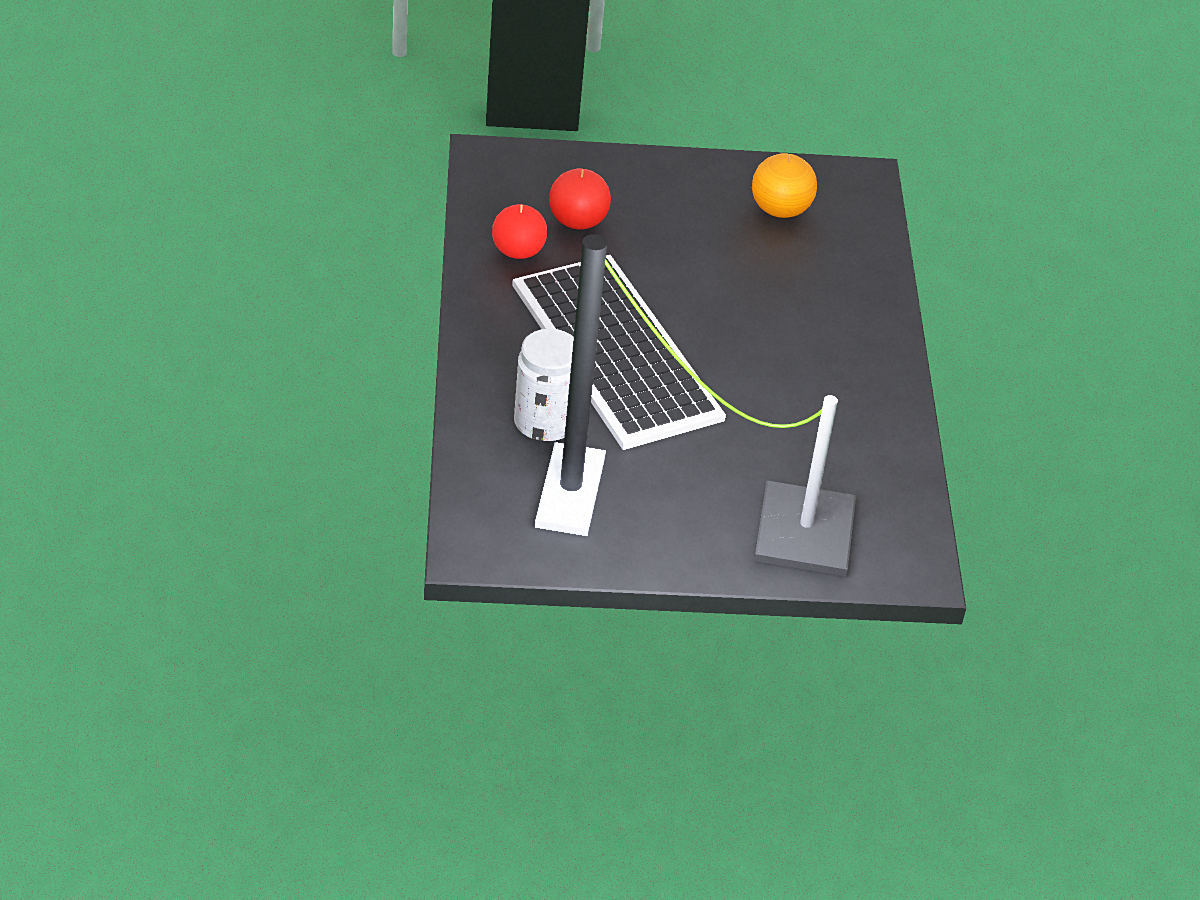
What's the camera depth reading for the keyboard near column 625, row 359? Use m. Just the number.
2.84
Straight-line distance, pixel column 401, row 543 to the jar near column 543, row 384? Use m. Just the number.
1.18
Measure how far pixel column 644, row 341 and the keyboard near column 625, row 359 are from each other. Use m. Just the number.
0.04
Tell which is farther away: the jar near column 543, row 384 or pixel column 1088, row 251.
pixel column 1088, row 251
